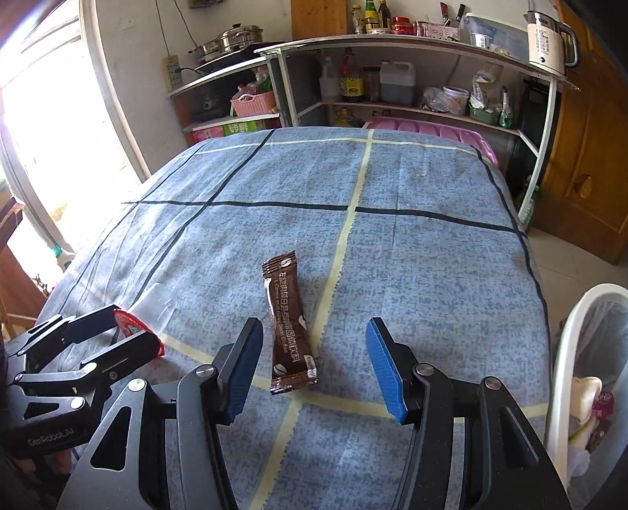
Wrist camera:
Query: how far away is the point at (x=351, y=385) from the camera in this shot
Answer in m.
Result: Around 0.112 m
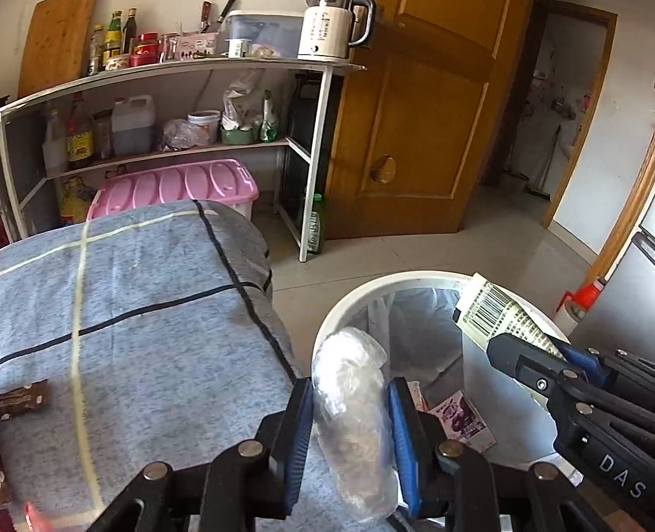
Query: how far away is the point at (x=504, y=328) from the camera in this shot
Answer in m.
Result: Around 0.138 m
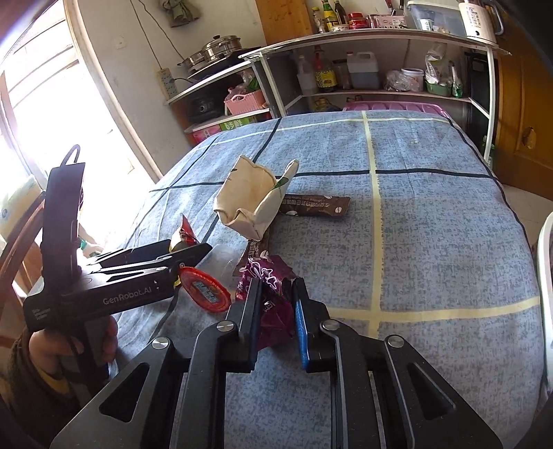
Query: how far away is the point at (x=221, y=254) from the camera in this shot
Answer in m.
Result: Around 0.193 m
